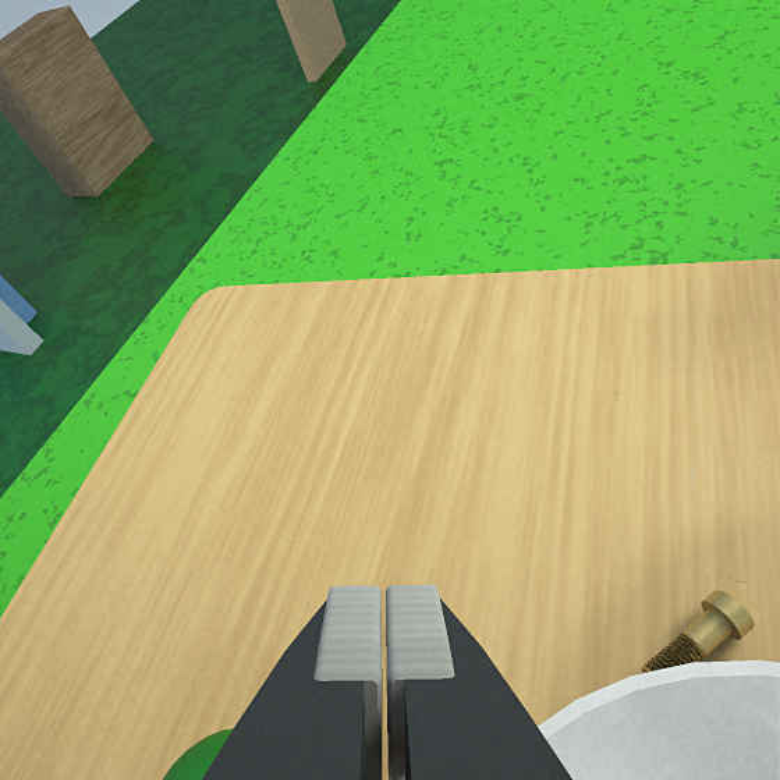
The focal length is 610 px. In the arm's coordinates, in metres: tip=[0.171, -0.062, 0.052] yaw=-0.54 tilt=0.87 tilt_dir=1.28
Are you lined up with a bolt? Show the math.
Bolt: pixel (705, 631)
Going straight down, the gripper lands at: (480, 737)
Gap right in the image ≈ 0.064 m
Gap up in the image ≈ 0.019 m
Image right, in the arm's axes = (cos(yaw), sin(yaw)) = (cos(-0.54), sin(-0.54)) = (0.858, -0.514)
Image up, in the arm's axes = (-sin(yaw), cos(yaw)) = (0.514, 0.858)
Move = gap right × image right + gap up × image up = 0.064 × (0.858, -0.514) + 0.019 × (0.514, 0.858) = (0.065, -0.017) m
Goal = tip + move = (0.171, -0.062) + (0.065, -0.017) = (0.236, -0.079) m
Distance to move = √(0.065² + (-0.017)²) = 0.067 m
Lined up (within 0.02 m)? 0.067 ≥ 0.02, so no
